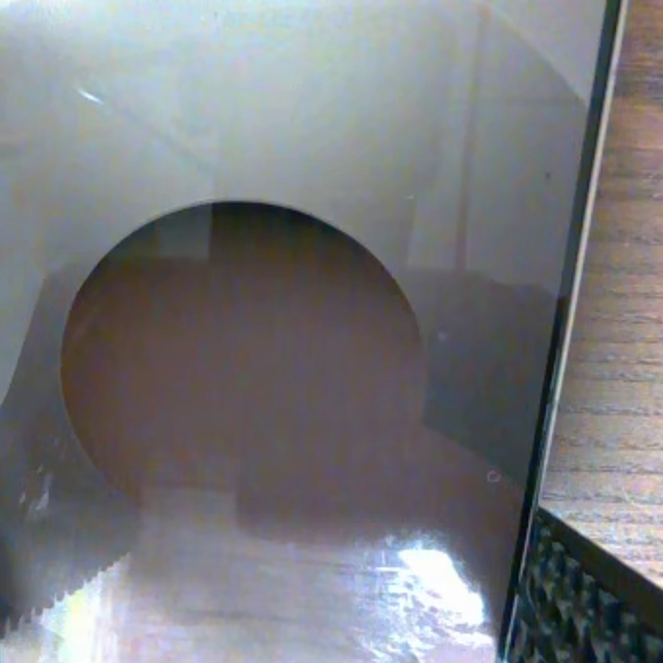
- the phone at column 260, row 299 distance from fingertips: 4cm
